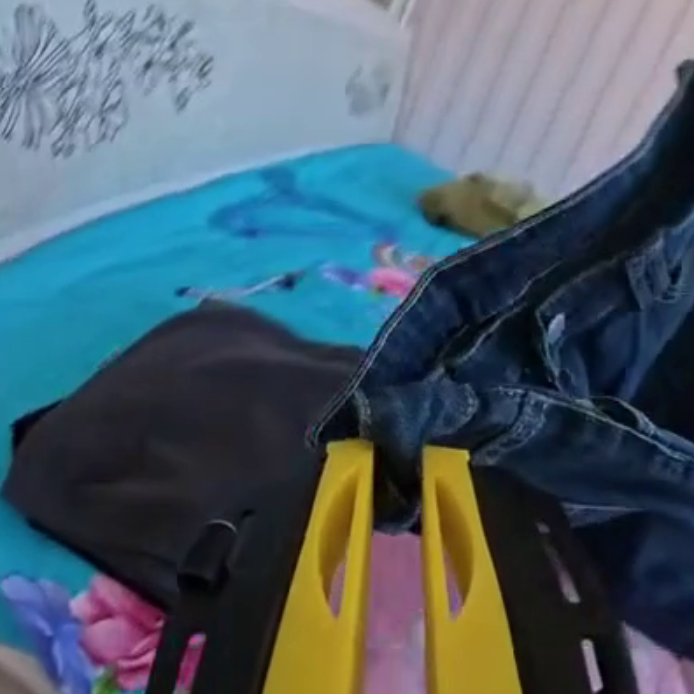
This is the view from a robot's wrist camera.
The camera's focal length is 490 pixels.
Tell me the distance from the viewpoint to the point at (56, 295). 0.693m.
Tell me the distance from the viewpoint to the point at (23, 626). 0.333m.
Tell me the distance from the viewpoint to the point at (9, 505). 0.412m.
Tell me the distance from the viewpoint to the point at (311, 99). 1.556m.
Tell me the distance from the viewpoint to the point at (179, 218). 1.035m.
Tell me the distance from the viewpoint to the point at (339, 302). 0.966m.
